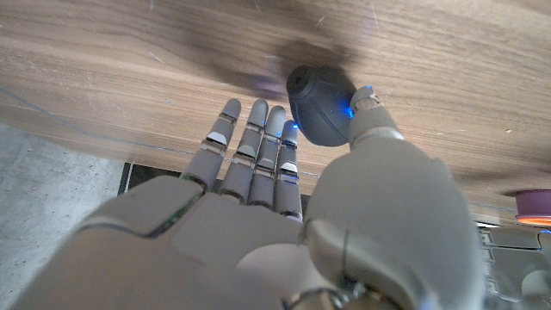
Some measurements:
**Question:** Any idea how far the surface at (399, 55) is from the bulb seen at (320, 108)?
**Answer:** 6.4cm

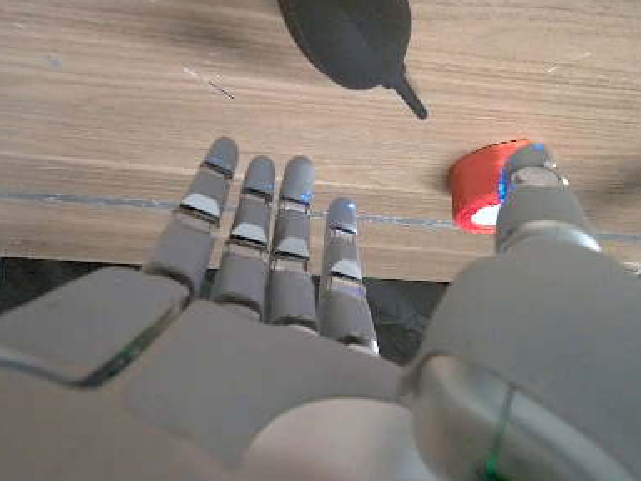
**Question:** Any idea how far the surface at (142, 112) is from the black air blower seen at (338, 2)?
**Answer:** 19.9cm

